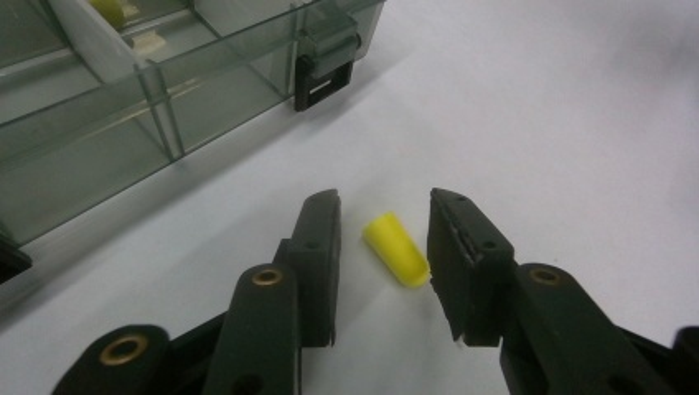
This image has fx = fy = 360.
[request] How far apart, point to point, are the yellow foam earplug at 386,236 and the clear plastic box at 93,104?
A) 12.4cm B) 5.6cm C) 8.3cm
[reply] C)
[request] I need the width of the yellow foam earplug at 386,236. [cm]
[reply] 1.1cm
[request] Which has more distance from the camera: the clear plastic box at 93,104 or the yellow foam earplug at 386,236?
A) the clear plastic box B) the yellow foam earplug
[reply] B)
